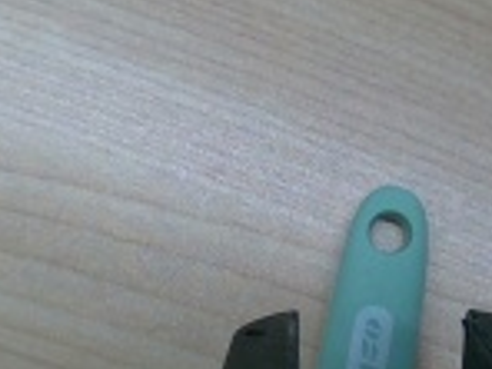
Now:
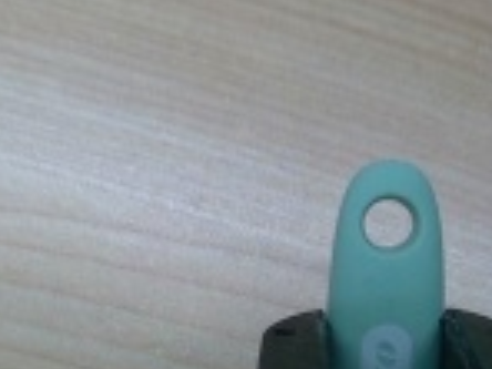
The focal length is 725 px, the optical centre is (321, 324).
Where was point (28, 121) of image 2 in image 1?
[26, 69]
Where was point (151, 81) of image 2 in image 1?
[167, 32]
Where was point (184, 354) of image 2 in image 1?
[191, 339]
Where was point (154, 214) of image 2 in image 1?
[164, 184]
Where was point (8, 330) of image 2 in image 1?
out of view
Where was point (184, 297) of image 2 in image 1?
[193, 278]
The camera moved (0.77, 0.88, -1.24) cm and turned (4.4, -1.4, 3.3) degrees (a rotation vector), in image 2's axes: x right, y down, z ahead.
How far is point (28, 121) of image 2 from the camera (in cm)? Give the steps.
Match in image 1: (26, 69)
Lens distortion: small
With the camera's turn undone = (26, 69) rotated by (-4.4, 1.4, -3.3) degrees = (41, 148)
Parallax in y = 148 − 121 = 27 px
Pixels from centre = 148 − 324 = -176 px
Depth = (focal length × move down − pixels from centre × move ahead) / parallax = (725 × 0.88 − (-176) × (-1.24)) / 27 = (638 − 218.24) / 27 = 419.76 / 27 = 15.5 cm
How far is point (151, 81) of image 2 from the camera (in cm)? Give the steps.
Match in image 1: (167, 32)
Lens distortion: small
With the camera's turn undone = (167, 32) rotated by (-4.4, 1.4, -3.3) degrees = (175, 105)
Parallax in x = 175 − 151 = 24 px
Pixels from centre = 175 − 321 = -146 px
Depth = (focal length × move right − pixels from centre × move ahead) / parallax = (725 × 0.77 − (-146) × (-1.24)) / 24 = (558.25 − 181.04) / 24 = 377.21 / 24 = 15.7 cm
